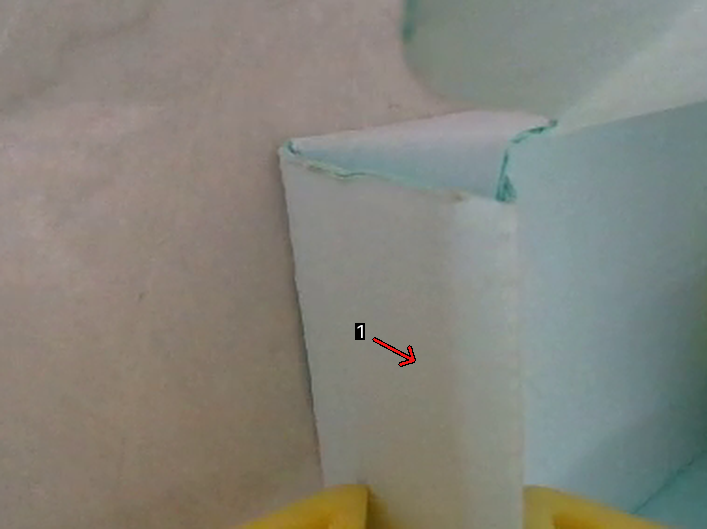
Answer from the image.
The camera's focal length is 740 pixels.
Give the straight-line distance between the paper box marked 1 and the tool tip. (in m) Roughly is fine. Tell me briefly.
I'd put it at 0.03m.
